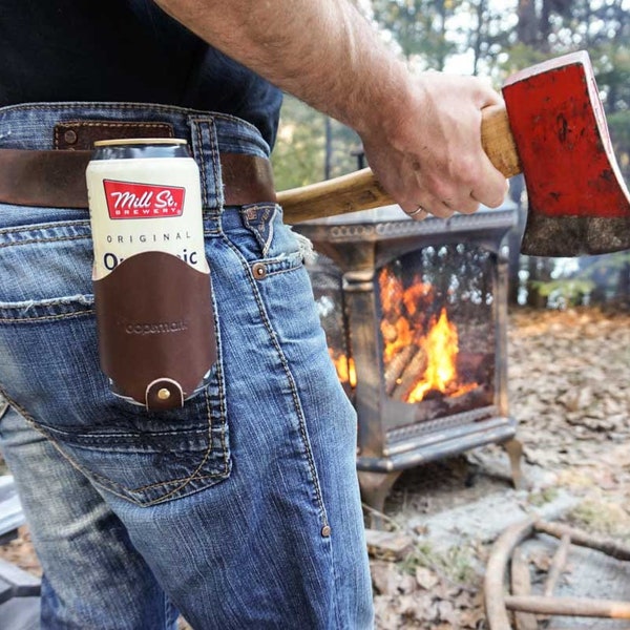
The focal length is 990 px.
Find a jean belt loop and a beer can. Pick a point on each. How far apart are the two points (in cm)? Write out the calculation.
Jean belt loop: at (207, 160), depth ≈ 63.3 cm
Beer can: at (149, 271), depth ≈ 58.5 cm
Difference across the image ≈ 7.9 cm
Depth difference = 63.3 - 58.5 = 4.8 cm
Straight-line distance = sqrt(difference across the image^2 + depth difference^2) = sqrt(7.9^2 + 4.8^2) = 9.2 cm
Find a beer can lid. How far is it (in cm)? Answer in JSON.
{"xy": [140, 142], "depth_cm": 57.9}
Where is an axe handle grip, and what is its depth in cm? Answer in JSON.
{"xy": [375, 193], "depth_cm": 79.9}
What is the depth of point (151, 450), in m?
0.620
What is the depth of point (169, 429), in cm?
61.6
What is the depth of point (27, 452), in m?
0.708
